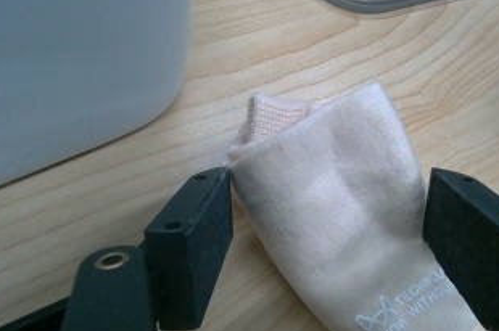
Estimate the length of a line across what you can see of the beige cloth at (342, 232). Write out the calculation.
Actual span: about 4.3 cm
Edge pixels: (273, 258), (424, 203)
Span in the image = sqrt((424 - 273)^2 + (258 - 203)^2) = 161 px
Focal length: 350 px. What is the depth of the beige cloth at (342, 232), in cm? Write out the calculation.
Depth = focal length * actual span / span in the image = 350 * 4.3 / 161 = 9.3 cm
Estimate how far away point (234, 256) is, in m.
0.117
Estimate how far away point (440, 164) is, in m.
0.162
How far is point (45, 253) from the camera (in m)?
0.102
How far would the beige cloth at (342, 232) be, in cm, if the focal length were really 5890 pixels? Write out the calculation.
Depth = focal length * actual span / span in the image = 5890 * 4.3 / 161 = 157.3 cm
